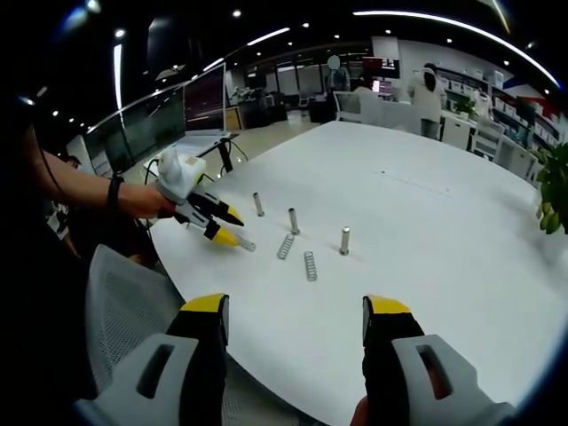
- Is the spot at (382,120) or is the spot at (243,152) the farther one from the camera?
- the spot at (243,152)
- Which is closer to where the photo was taken from, the spot at (232,257) or the spot at (440,280)?
- the spot at (440,280)
- is the spot at (397,259) more distant from the lens than the spot at (203,84)
- no
- how far away is the spot at (236,204) from the camera in this shot
[millimetres]
- 486 mm
